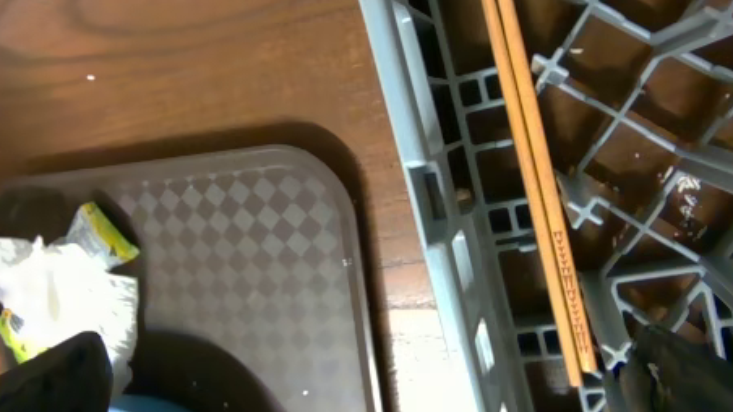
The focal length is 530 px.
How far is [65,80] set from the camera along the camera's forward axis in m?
0.359

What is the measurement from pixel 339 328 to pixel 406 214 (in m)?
0.083

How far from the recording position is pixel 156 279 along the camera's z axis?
362 millimetres

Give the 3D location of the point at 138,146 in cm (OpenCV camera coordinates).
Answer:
(-15.4, -4.0, 35.1)

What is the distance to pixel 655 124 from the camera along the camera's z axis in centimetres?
25.4

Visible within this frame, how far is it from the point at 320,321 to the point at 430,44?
0.177 m

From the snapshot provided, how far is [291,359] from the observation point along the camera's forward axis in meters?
0.340

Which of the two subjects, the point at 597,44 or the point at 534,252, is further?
the point at 534,252

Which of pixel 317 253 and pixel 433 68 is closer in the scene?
pixel 433 68

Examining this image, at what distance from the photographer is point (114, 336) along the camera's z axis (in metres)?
0.348

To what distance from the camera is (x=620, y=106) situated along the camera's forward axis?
24.6 centimetres

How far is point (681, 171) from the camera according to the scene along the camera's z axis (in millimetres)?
236

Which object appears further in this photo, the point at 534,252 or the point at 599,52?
the point at 534,252

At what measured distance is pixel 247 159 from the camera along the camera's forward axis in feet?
1.050

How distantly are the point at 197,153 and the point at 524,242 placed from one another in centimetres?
21.0

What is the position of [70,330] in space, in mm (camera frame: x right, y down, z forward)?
(-190, 79, 336)

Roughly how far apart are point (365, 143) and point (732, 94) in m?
0.179
